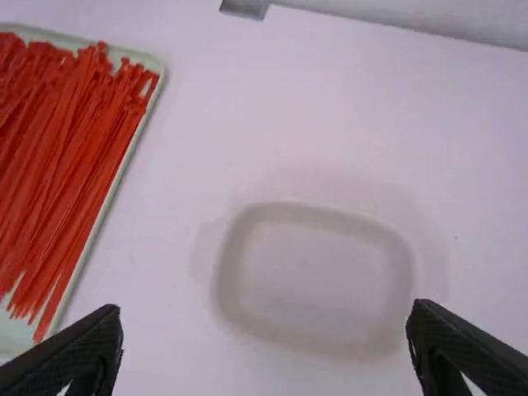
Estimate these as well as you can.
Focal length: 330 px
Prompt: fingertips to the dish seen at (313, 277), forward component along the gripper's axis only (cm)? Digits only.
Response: 19.9

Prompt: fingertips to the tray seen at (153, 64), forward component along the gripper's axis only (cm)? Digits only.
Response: 38.2

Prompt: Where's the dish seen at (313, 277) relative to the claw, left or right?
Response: right

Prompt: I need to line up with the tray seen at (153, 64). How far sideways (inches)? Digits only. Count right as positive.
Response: -5.8

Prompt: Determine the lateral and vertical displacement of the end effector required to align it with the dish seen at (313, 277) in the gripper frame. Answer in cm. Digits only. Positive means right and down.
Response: 4.9, 14.5

